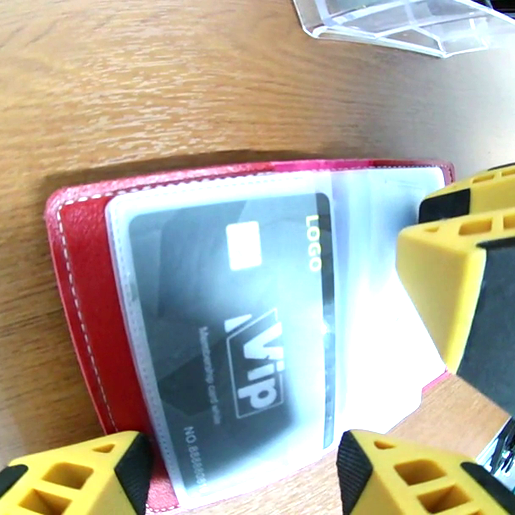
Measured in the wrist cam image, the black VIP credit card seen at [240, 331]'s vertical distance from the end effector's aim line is 0.032 m up.
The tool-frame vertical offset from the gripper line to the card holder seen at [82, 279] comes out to 0.050 m up.
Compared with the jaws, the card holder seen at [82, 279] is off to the left.
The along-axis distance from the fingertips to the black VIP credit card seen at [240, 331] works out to 0.010 m.
